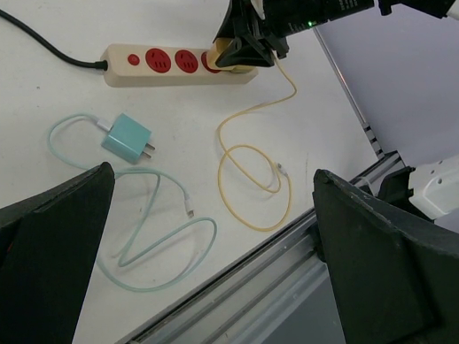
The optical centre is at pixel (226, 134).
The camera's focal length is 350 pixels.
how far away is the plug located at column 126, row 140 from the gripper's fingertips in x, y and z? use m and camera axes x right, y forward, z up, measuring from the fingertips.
-0.109, 0.247, 0.011
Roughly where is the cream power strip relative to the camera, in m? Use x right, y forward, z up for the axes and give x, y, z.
-0.116, 0.436, 0.087
